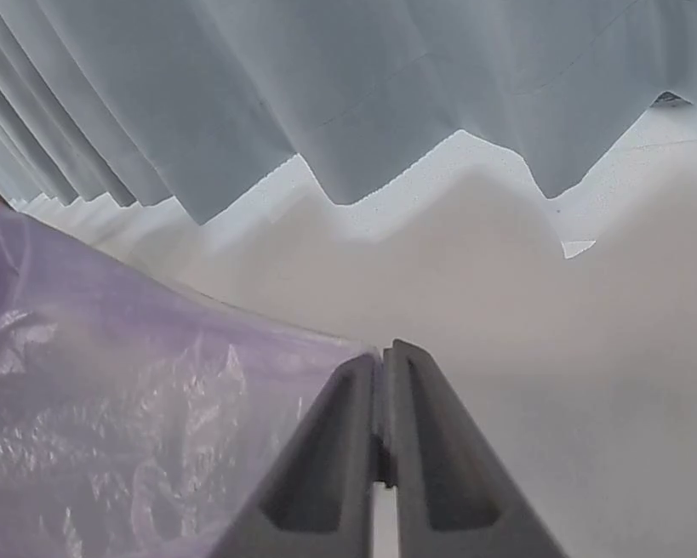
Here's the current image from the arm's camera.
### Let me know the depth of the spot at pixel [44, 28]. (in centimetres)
Around 42.8 cm.

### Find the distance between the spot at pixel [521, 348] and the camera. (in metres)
0.271 m or so.

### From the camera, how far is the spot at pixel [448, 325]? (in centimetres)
Its depth is about 31.0 cm.

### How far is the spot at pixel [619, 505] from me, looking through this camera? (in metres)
Somewhere near 0.190 m.

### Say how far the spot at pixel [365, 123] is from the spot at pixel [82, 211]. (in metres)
It comes to 0.749 m.

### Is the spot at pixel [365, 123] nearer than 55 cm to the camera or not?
Yes.

